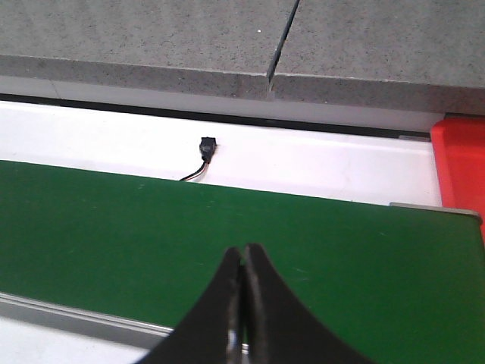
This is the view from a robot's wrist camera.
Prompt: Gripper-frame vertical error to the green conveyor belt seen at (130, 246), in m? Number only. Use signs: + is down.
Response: 0.114

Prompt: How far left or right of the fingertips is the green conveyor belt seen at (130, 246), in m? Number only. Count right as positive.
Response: -0.106

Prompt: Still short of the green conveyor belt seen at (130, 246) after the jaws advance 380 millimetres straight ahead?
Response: No

